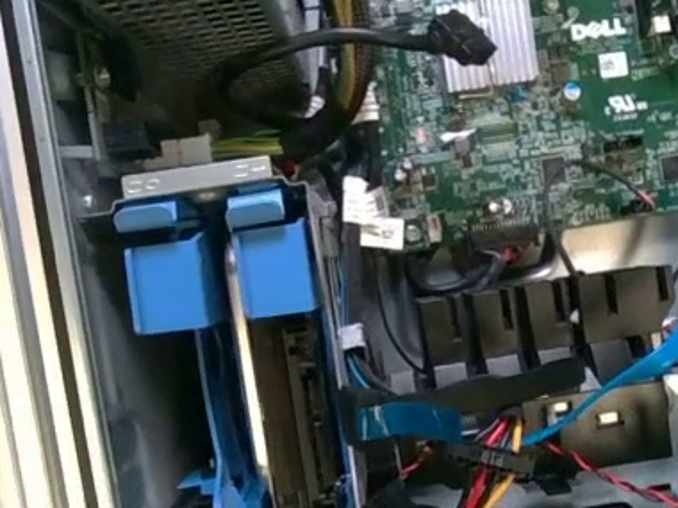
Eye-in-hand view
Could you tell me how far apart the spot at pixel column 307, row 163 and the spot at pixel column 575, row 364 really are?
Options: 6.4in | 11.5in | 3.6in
6.4in
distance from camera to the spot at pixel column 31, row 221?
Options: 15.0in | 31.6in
15.0in
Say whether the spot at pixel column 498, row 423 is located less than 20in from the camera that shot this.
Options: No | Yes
Yes
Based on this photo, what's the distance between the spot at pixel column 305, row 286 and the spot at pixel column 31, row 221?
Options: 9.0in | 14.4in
9.0in
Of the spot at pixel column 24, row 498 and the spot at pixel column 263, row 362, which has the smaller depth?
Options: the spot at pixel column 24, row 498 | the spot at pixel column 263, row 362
the spot at pixel column 263, row 362
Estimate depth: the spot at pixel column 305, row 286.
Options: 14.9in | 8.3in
8.3in
